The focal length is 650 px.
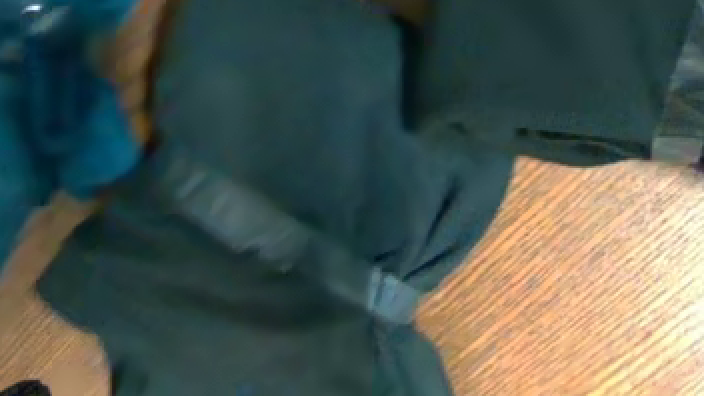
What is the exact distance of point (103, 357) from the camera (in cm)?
25.7

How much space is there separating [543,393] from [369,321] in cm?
6.6

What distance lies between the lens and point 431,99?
0.18 meters

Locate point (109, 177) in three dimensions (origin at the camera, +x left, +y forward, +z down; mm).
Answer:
(82, 221, -7)

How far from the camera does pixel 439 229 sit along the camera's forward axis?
20.0 centimetres

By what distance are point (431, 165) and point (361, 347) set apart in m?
0.06

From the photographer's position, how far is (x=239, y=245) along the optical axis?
0.664ft

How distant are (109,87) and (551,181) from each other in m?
0.15

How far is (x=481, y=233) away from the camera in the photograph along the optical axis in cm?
20.7

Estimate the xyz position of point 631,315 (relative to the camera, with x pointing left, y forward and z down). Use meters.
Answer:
(-0.090, 0.208, 0.038)

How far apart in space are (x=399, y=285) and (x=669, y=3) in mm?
109

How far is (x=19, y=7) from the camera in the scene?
0.634ft

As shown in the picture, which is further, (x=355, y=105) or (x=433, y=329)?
(x=433, y=329)

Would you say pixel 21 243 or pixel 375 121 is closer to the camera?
pixel 375 121

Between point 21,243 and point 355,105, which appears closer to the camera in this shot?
point 355,105

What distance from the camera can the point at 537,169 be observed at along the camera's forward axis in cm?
21.1

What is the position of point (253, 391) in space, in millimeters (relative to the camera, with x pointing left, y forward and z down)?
(31, 208, 61)

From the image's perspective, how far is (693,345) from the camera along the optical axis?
0.671ft

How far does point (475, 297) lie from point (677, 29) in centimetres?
10.5

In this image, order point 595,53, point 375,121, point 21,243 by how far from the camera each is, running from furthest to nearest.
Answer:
1. point 21,243
2. point 375,121
3. point 595,53

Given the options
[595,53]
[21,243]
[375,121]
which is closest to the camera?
[595,53]

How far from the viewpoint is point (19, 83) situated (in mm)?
198

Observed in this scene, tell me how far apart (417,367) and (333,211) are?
0.06 metres
